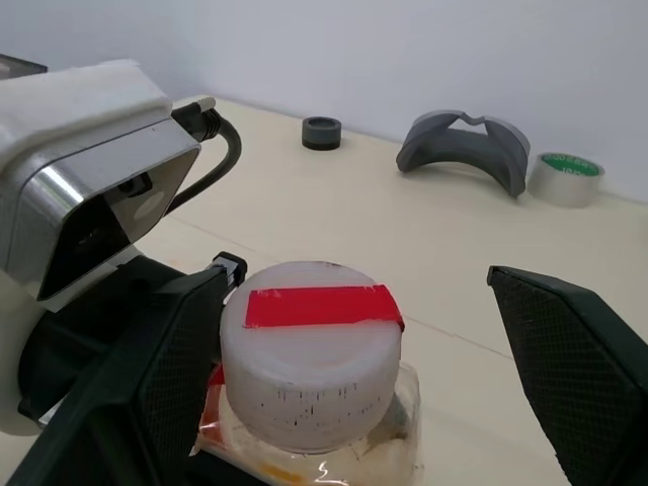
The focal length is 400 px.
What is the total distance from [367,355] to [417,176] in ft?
1.616

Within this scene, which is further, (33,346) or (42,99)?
(33,346)

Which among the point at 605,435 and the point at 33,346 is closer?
the point at 605,435

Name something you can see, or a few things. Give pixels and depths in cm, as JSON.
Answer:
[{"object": "cap", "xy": [312, 348], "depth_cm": 8.5}]

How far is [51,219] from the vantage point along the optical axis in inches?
2.90

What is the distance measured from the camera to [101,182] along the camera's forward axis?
0.078m

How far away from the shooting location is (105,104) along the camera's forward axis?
0.281 feet

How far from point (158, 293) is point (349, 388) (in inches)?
1.66

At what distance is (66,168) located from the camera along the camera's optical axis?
0.075 m

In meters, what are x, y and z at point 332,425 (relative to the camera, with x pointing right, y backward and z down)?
(0.002, -0.083, 0.038)

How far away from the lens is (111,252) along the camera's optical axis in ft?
0.354

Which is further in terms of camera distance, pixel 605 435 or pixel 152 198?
pixel 152 198

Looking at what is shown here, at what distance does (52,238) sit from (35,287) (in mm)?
20

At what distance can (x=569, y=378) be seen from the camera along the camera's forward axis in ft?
0.228

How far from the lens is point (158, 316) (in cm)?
6.9

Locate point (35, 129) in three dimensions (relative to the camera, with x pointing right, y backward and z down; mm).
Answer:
(-54, -73, -21)

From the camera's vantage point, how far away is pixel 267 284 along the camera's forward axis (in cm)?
9.9

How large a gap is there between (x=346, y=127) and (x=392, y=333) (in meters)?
0.651
